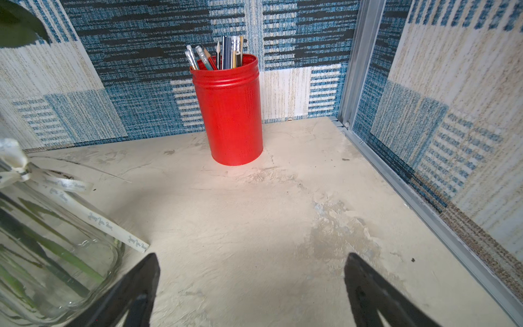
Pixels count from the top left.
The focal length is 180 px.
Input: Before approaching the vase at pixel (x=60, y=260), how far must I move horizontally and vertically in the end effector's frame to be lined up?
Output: 0.175m left, then 0.056m down
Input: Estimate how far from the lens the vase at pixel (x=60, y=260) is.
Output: 0.161m
